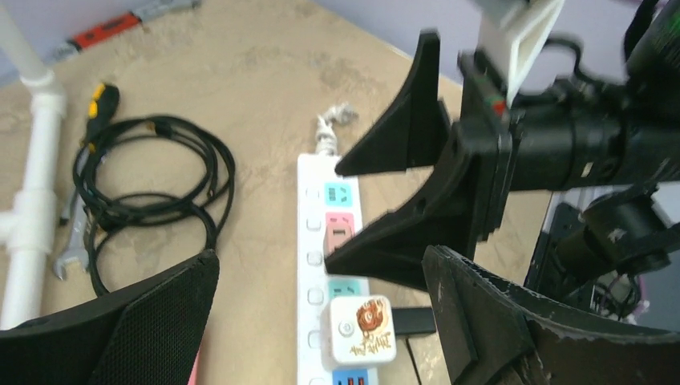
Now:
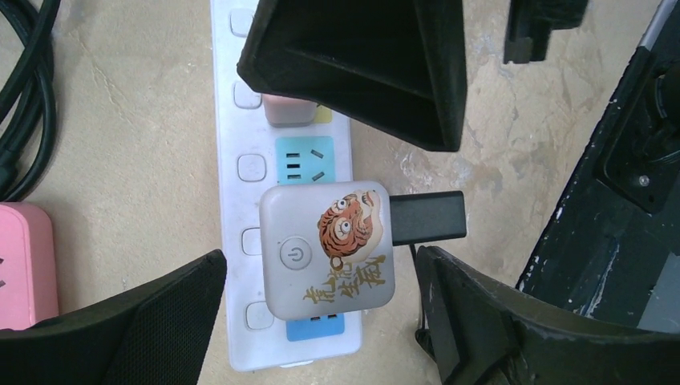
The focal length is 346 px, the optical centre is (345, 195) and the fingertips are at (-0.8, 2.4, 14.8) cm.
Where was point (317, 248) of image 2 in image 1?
[356, 326]
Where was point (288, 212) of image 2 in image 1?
[341, 307]
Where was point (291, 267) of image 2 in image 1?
[344, 334]
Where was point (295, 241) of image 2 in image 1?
[346, 321]
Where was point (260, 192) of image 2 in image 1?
[320, 309]
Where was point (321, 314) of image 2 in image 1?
[355, 371]
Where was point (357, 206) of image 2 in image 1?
[374, 306]
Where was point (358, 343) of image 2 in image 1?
out of view
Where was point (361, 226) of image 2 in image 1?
[377, 316]
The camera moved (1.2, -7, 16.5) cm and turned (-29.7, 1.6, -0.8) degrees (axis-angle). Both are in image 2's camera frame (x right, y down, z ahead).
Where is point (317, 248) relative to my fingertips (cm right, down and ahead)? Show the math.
Match in image 1: (356, 326)
Lens distortion: small
Corrected for the turn = (356, 326) rotated by (29.7, -1.6, 0.8) degrees = (345, 140)
Parallax in y = 140 − 248 = -108 px
Pixels from centre = 140 − 195 = -55 px
Depth = (focal length × move down − pixels from centre × move ahead) ÷ parallax = (346 × (-7) − (-55) × 16.5) ÷ (-108) = (-2422 − (-907.5)) ÷ (-108) = -1514.5 ÷ (-108) = 14.0 cm
Right of the camera = (x − centre x) × depth ÷ focal length = (317 − 345) × 14.0 ÷ 346 = -1.1 cm
Down from the camera = (y − centre y) × depth ÷ focal length = (248 − 195) × 14.0 ÷ 346 = 2.1 cm
From the fingertips = (right, down, depth) − fingertips = (-1.1, 2.1, 14.0) − (-0.8, 2.4, 14.8) = (-0.3, -0.3, -0.8) cm
Is that point where the fingertips would close? yes
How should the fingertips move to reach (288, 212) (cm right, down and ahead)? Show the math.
Match in image 1: (341, 307)
Lens distortion: small
Corrected for the turn = (341, 307) rotated by (29.7, -1.6, 0.8) degrees = (331, 123)
Parallax in y = 123 − 212 = -89 px
Pixels from centre = 123 − 195 = -72 px
Depth = (focal length × move down − pixels from centre × move ahead) ÷ parallax = (346 × (-7) − (-72) × 16.5) ÷ (-89) = (-2422 − (-1188)) ÷ (-89) = -1234 ÷ (-89) = 13.9 cm
Right of the camera = (x − centre x) × depth ÷ focal length = (288 − 345) × 13.9 ÷ 346 = -2.3 cm
Down from the camera = (y − centre y) × depth ÷ focal length = (212 − 195) × 13.9 ÷ 346 = 0.7 cm
From the fingertips = (right, down, depth) − fingertips = (-2.3, 0.7, 13.9) − (-0.8, 2.4, 14.8) = (-1.5, -1.7, -0.9) cm
Is that point where the fingertips would close? no
